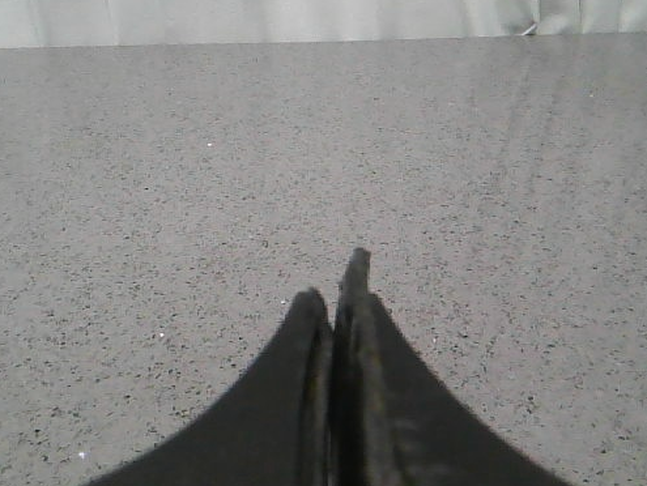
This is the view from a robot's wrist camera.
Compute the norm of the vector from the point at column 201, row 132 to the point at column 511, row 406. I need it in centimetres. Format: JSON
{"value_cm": 37.9}
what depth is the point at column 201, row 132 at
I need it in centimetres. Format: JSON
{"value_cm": 58.7}
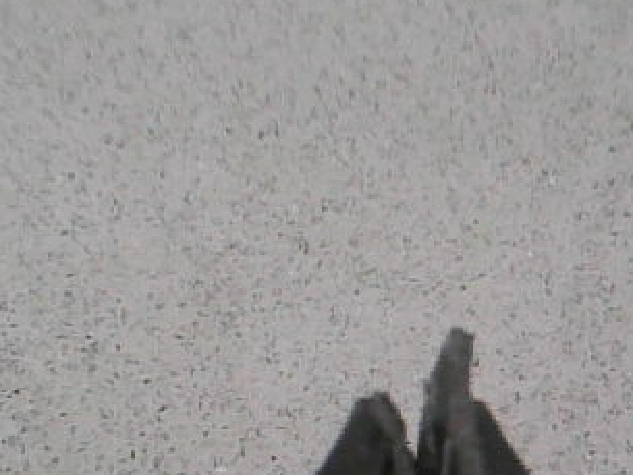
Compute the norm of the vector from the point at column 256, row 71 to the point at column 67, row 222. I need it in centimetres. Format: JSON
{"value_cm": 10.9}
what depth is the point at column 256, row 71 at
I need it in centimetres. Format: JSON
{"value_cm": 47.2}
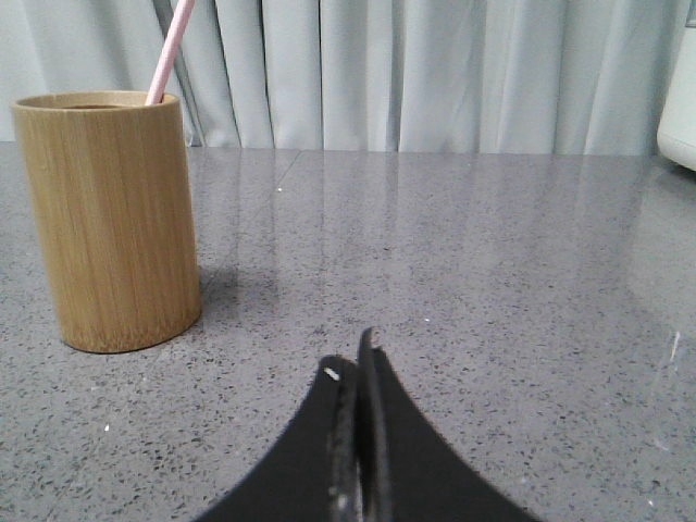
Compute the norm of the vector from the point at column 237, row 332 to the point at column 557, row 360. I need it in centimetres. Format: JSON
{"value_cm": 17.9}
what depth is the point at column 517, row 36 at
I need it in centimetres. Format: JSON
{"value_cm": 69.2}
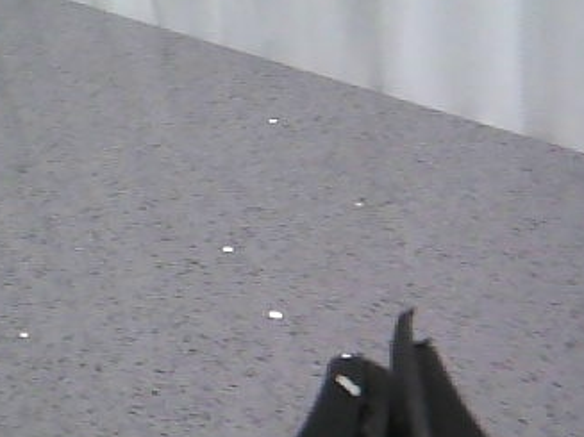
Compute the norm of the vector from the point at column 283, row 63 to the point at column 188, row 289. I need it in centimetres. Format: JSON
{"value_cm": 31.1}
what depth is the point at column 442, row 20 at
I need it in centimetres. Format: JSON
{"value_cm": 67.2}
